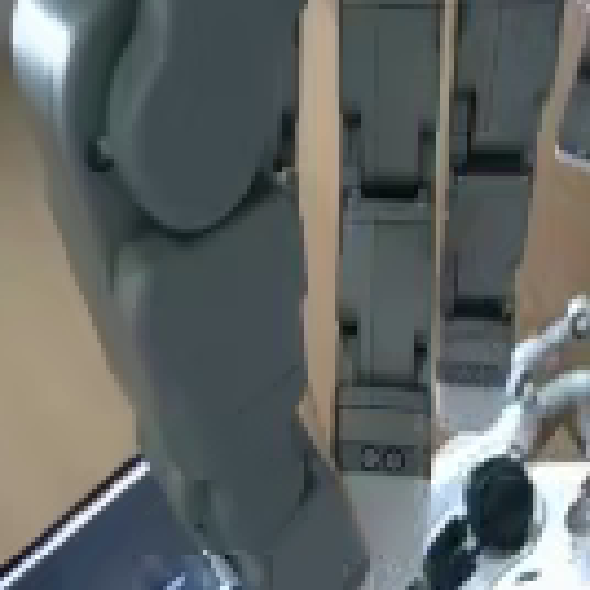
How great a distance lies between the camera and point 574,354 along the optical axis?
3.039m

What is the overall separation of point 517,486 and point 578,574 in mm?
181

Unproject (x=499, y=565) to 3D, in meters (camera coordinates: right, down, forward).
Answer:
(0.318, 0.318, 0.897)

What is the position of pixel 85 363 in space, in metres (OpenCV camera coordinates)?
(-0.850, 0.215, 2.547)

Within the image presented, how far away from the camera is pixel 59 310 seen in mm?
2569

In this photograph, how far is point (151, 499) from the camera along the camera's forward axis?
915mm

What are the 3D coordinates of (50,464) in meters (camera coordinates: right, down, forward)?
(-0.962, 0.509, 2.451)

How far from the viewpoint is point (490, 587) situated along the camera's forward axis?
0.864 metres

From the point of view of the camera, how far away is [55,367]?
252.1cm

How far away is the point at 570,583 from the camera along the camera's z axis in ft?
2.426

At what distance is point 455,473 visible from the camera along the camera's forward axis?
40.64 inches

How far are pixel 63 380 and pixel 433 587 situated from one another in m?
1.955

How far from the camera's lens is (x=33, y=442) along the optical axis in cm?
245.7

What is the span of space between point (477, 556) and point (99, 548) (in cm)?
59.0

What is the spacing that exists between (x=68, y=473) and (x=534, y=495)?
6.637 feet

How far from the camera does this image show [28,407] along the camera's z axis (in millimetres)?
2477
